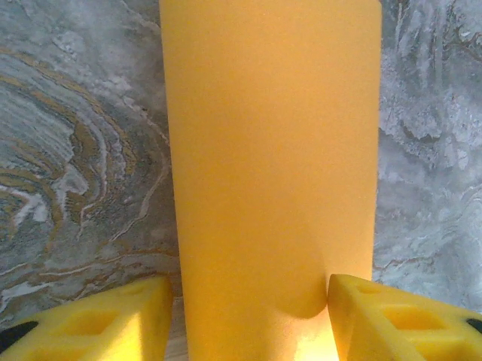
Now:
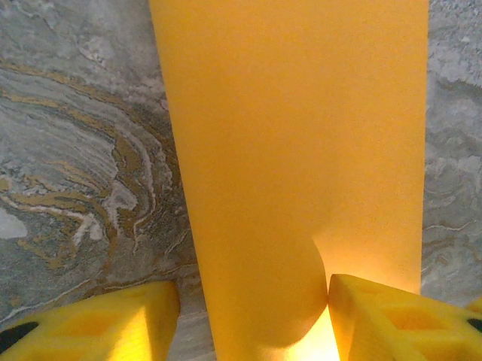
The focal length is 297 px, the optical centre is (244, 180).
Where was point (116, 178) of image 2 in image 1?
[70, 162]
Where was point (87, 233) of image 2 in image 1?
[31, 214]
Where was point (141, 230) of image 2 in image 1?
[88, 216]
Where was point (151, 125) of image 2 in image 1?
[112, 118]
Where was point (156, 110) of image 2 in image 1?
[118, 104]
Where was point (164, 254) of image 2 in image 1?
[108, 242]
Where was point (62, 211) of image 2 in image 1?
[7, 189]
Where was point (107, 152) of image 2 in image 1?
[65, 136]
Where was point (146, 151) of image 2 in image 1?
[104, 140]
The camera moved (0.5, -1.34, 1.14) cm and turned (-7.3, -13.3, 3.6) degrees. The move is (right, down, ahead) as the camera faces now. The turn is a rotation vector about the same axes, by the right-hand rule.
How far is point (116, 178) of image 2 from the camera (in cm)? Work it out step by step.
Same point in image 1: (70, 162)
Lens distortion: small
With the camera's turn undone = (70, 162) rotated by (7.3, 13.3, -3.6) degrees = (149, 135)
Parallax in y = 135 - 178 = -43 px
Pixels from centre = 135 - 180 = -45 px
Depth = (focal length * move down - pixels from centre * move ahead) / parallax = (297 * (-1.34) - (-45) * 1.14) / (-43) = (-397.98 - (-51.3)) / (-43) = -346.68 / (-43) = 8.1 cm
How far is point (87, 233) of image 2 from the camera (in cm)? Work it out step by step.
Same point in image 1: (31, 214)
Lens distortion: small
With the camera's turn undone = (31, 214) rotated by (7.3, 13.3, -3.6) degrees = (124, 184)
Parallax in y = 184 - 233 = -49 px
Pixels from centre = 184 - 180 = 4 px
Depth = (focal length * move down - pixels from centre * move ahead) / parallax = (297 * (-1.34) - 4 * 1.14) / (-49) = (-397.98 - 4.56) / (-49) = -402.54 / (-49) = 8.2 cm
